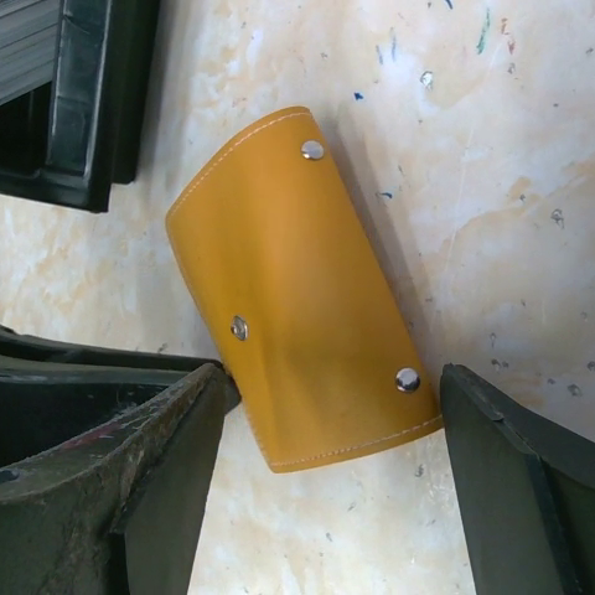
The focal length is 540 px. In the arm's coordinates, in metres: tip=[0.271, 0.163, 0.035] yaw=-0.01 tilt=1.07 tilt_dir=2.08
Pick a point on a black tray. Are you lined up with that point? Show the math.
Black tray: pixel (48, 149)
Going straight down, the gripper lands at: (349, 372)
Offset right in the image ≈ -0.145 m
Offset up in the image ≈ 0.084 m
Image right, in the arm's axes = (cos(yaw), sin(yaw)) = (cos(-0.01), sin(-0.01)) = (1.000, -0.010)
Image up, in the arm's axes = (-sin(yaw), cos(yaw)) = (0.010, 1.000)
Move = offset right · image right + offset up · image up = -0.145 · (1.000, -0.010) + 0.084 · (0.010, 1.000) = (-0.144, 0.085) m
Target = tip + move = (0.271, 0.163) + (-0.144, 0.085) = (0.127, 0.248) m
Distance to move = √((-0.144)² + 0.085²) = 0.167 m
Lined up (within 0.02 m)? 0.167 ≥ 0.02, so no
